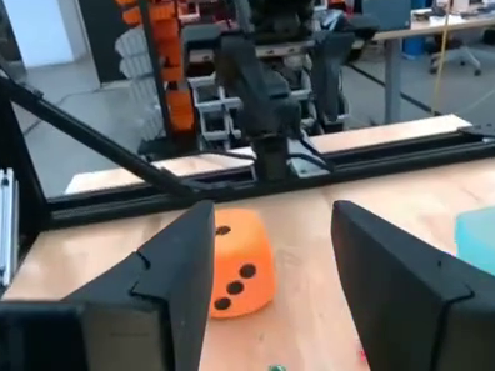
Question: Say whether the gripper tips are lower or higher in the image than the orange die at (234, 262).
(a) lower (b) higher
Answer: (b) higher

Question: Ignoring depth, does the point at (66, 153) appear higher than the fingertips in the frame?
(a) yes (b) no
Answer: (a) yes

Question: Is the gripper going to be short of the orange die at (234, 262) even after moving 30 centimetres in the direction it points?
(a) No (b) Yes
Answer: (a) No

